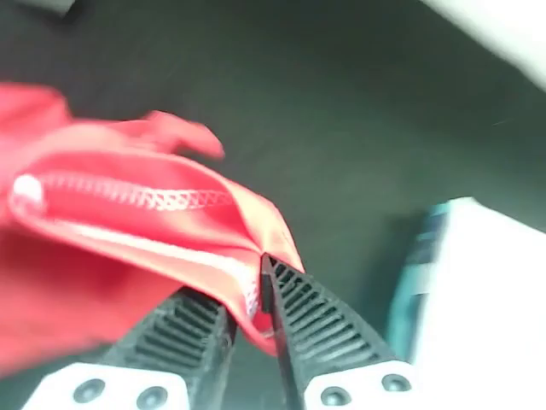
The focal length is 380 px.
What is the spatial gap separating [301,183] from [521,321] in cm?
17.4

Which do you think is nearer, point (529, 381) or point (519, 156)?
point (529, 381)

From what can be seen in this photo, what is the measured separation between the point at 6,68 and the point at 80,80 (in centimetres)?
4.6

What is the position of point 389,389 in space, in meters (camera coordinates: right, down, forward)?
(0.022, 0.037, 0.077)

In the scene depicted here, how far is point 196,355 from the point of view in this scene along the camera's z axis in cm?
8.8

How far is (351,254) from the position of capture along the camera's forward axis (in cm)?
28.5

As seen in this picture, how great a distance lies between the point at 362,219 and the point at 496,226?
0.290 feet

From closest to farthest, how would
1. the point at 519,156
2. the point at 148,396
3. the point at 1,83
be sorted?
the point at 148,396
the point at 1,83
the point at 519,156

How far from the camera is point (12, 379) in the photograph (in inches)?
9.22

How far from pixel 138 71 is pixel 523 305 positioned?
0.31 metres

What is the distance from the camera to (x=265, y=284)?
12.1 cm

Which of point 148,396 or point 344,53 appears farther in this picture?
point 344,53

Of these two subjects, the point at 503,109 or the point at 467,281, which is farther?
the point at 503,109

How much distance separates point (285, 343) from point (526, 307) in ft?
0.78

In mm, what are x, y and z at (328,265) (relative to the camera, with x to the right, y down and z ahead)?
(35, 44, 281)

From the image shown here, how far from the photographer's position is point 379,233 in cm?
29.1

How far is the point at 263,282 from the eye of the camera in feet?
0.40

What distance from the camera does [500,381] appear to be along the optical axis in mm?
245

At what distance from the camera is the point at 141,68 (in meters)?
0.27

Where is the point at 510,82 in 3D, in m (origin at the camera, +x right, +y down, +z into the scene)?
(0.197, -0.105, 0.331)

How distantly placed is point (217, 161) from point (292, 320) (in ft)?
0.63

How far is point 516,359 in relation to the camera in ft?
0.82

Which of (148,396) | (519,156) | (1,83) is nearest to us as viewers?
(148,396)
